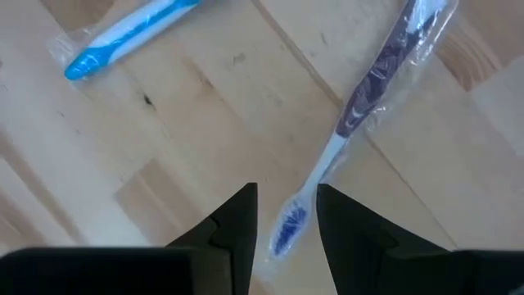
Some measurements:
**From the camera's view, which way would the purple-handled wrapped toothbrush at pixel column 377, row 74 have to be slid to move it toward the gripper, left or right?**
left

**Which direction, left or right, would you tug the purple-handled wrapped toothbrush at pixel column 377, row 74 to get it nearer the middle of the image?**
left

